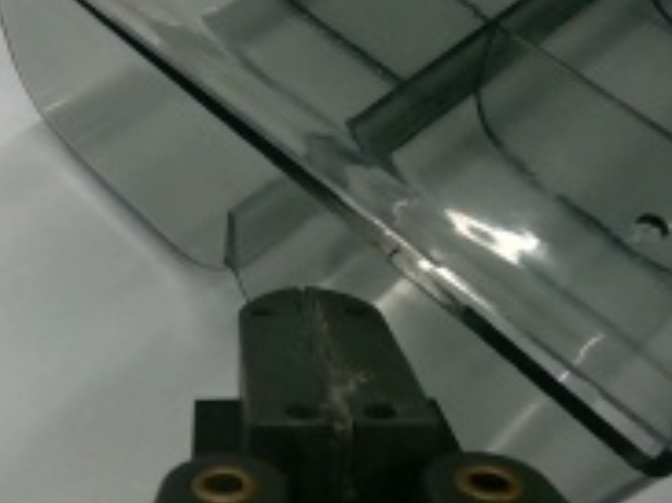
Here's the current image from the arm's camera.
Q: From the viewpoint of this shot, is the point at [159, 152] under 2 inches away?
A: No
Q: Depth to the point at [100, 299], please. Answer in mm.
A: 137
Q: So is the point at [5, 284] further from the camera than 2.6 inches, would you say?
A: Yes
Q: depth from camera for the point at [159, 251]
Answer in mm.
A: 144
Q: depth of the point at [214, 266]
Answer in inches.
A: 5.5
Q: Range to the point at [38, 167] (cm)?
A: 15.1
